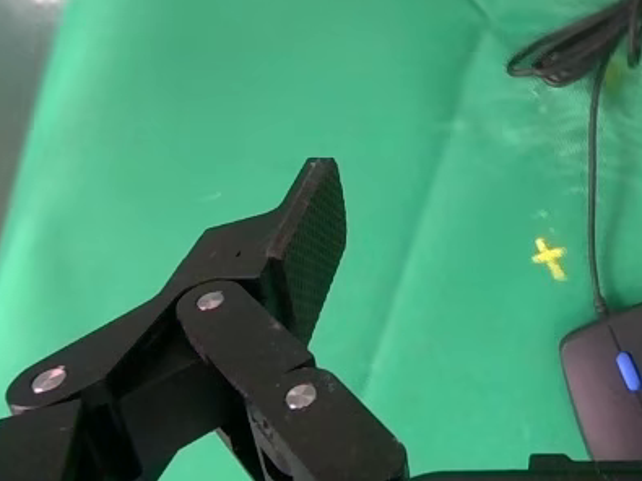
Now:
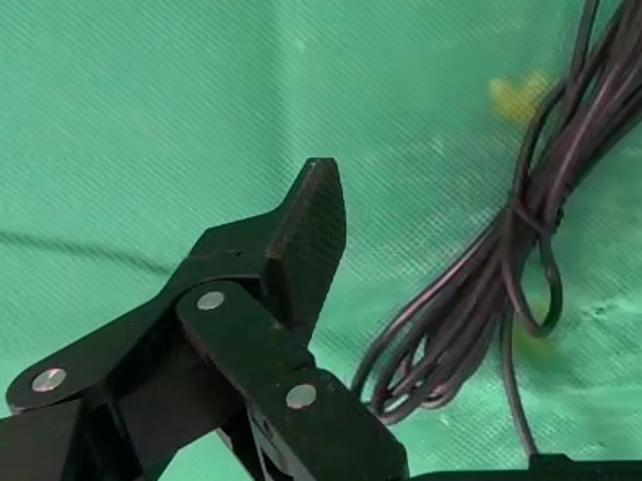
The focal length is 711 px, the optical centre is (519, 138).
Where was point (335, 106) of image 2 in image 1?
out of view
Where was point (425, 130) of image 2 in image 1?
out of view
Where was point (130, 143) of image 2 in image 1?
out of view
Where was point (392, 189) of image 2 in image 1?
out of view
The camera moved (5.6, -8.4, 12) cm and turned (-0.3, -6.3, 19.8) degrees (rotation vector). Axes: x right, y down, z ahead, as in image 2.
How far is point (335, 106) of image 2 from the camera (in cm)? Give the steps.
Same point in image 1: out of view, so can't triangulate
Depth ≈ 15.6 cm
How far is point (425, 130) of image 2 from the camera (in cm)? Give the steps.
Same point in image 1: out of view, so can't triangulate
Depth ≈ 16.0 cm
